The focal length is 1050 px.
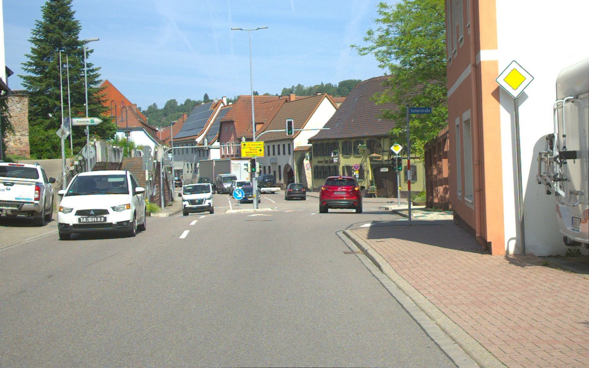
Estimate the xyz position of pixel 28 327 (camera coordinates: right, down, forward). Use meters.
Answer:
(-2.58, 1.42, 10.27)

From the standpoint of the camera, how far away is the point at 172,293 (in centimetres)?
1283

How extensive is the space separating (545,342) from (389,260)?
318 inches

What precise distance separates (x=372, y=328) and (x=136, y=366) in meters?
2.65

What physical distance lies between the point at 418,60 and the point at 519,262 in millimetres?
24713

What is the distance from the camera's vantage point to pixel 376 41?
42.5 metres

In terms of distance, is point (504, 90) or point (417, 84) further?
point (417, 84)

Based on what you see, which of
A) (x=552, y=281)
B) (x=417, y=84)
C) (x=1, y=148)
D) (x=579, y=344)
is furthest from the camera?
(x=1, y=148)

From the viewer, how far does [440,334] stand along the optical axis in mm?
9638

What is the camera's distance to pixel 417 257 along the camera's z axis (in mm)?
16954

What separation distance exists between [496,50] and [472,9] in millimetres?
3819

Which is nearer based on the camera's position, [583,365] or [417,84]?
[583,365]

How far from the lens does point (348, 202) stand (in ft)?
148

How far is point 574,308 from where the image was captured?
10.6 metres

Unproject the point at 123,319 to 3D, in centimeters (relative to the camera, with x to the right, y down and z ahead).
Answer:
(-172, 140, 1067)

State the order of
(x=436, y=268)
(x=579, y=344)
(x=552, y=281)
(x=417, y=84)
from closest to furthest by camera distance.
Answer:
1. (x=579, y=344)
2. (x=552, y=281)
3. (x=436, y=268)
4. (x=417, y=84)

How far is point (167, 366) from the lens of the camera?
8123 millimetres

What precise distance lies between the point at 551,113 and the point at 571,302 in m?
4.17

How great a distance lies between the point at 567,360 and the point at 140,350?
350 cm

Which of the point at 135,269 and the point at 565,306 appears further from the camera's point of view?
the point at 135,269

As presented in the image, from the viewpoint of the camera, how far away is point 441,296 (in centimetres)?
1229

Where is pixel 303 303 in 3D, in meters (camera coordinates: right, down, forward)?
(0.13, 1.39, 12.01)

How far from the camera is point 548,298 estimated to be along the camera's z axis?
1146 cm
